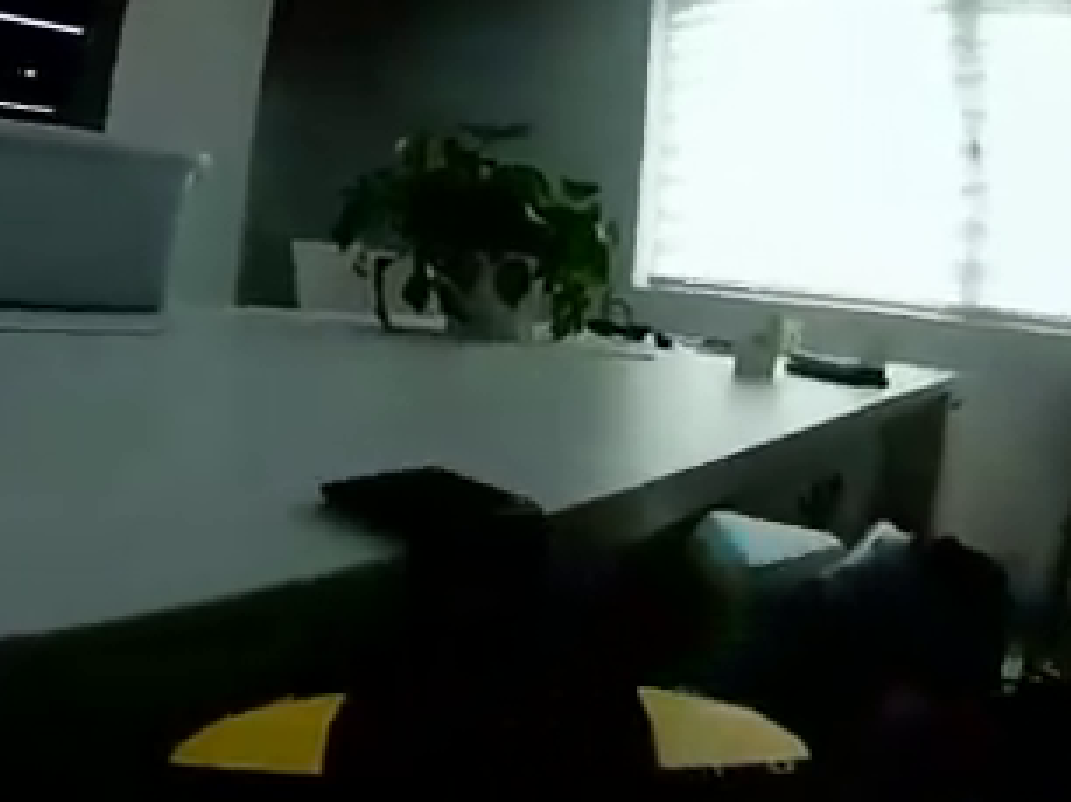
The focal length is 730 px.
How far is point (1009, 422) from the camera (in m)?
1.839
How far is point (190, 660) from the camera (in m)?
0.138
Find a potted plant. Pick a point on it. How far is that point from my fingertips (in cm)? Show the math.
Where the fingertips would meet: at (477, 616), depth ≈ 12.4 cm
Potted plant: at (495, 239), depth ≈ 106.0 cm
Ahead = object depth - fingertip depth = 106.0 - 12.4 = 93.6 cm
Right of the fingertips ≈ 0.7 cm
Down from the fingertips ≈ -18.7 cm
Straight-line distance = √(ahead² + right² + down²) = √(93.6² + 0.7² + (-18.7)²) = 95.5 cm
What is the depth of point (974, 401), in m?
1.924
